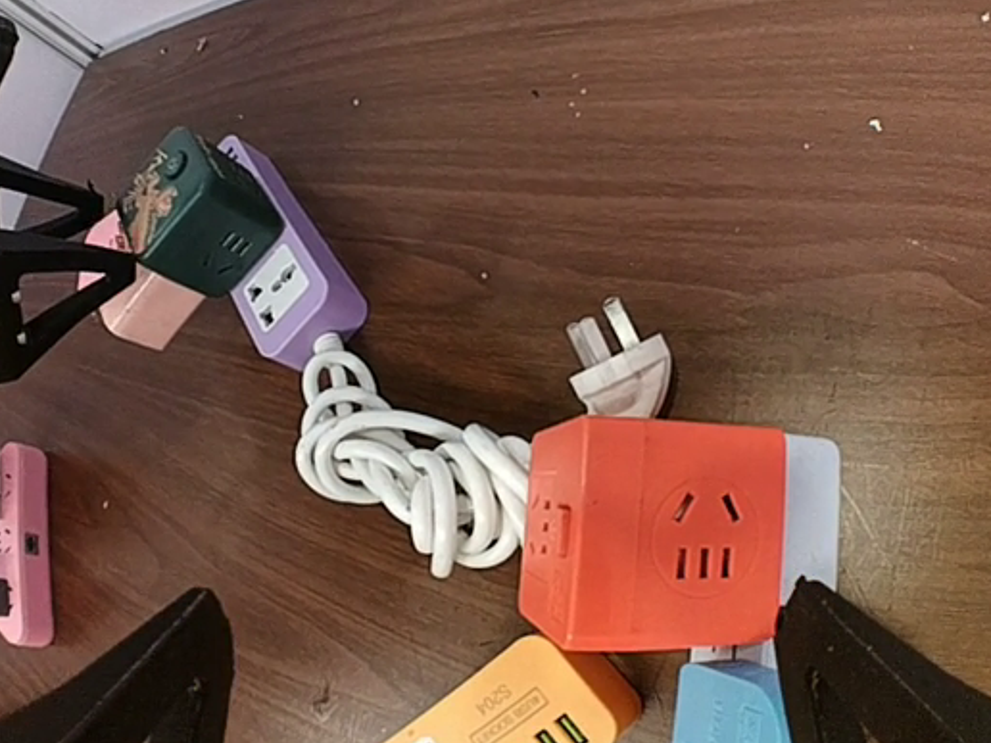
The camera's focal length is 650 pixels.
> To approach the green cube socket from the side facing the pink socket block @ (10, 550), do I come in from the right or left, in the camera view?
1) left
2) right
1
> If I slice the image with a vertical cut through the gripper, which piece, left or right, would contain the green cube socket?
1) left
2) right
1
> In the OpenGL convention, where the camera looks down the negative z axis, which object has the more negative z value, the pink socket block @ (10, 550) or the plug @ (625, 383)?
1) the plug
2) the pink socket block
2
> Trimming the image from the top edge downward, which of the plug or the pink socket block @ (10, 550) stays visible longer?
1) the plug
2) the pink socket block
2
> If the plug were moved to exactly where the pink socket block @ (10, 550) is, would it look bigger in the photo?
1) no
2) yes
1
> Which side of the pink socket block @ (10, 550) would I tap, right or left as seen in the image, to move it closer to the plug?
1) left
2) right
1
